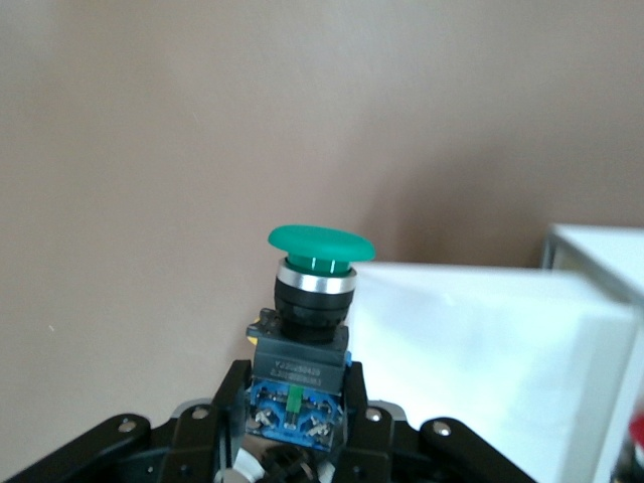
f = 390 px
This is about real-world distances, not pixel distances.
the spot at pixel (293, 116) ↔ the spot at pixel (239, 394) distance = 11in
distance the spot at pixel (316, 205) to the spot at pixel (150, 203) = 7in
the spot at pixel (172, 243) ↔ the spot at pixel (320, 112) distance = 8in
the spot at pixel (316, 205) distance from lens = 15in
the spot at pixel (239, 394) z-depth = 5in
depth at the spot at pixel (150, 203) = 16in
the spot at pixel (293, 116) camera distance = 14in
